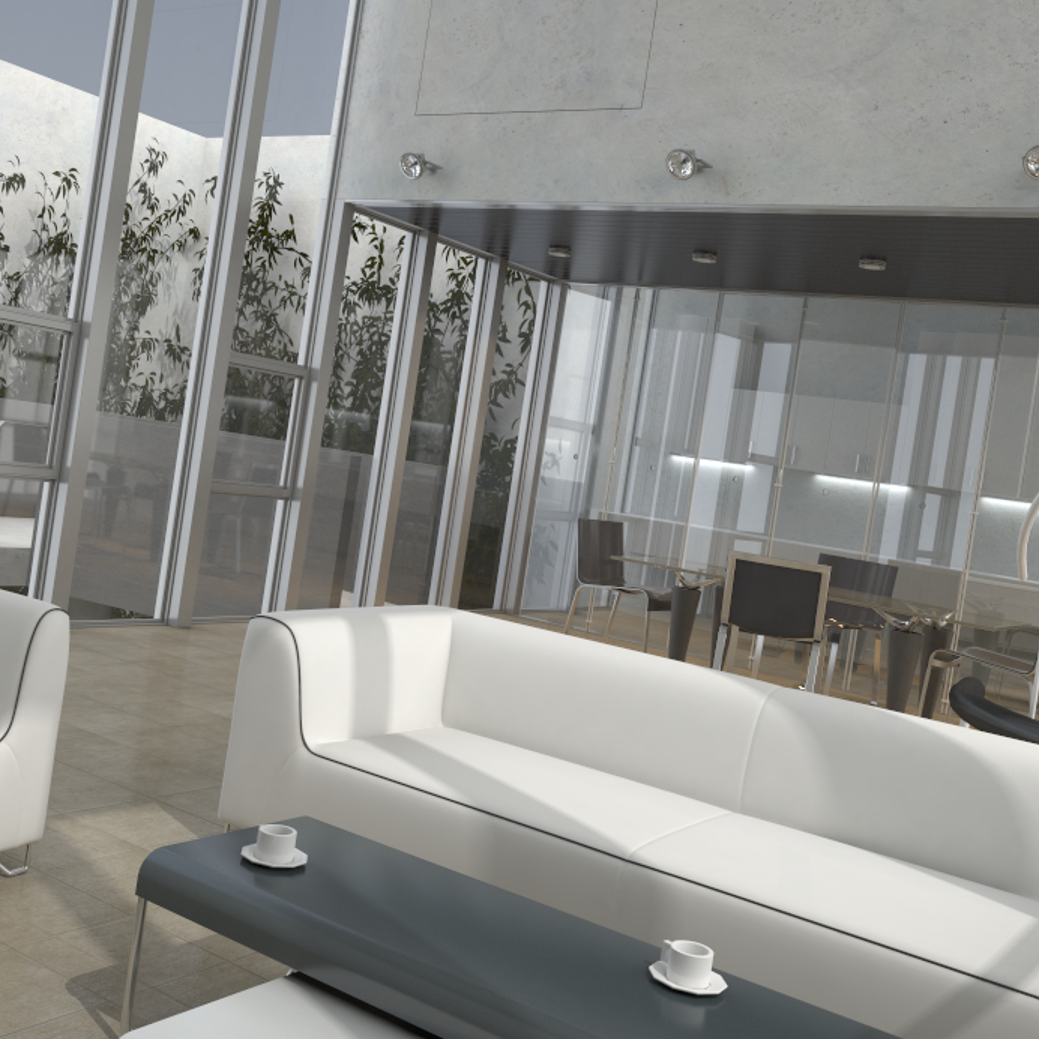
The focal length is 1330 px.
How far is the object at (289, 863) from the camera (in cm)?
263.9
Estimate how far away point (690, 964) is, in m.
2.289
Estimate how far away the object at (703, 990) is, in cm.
231.1
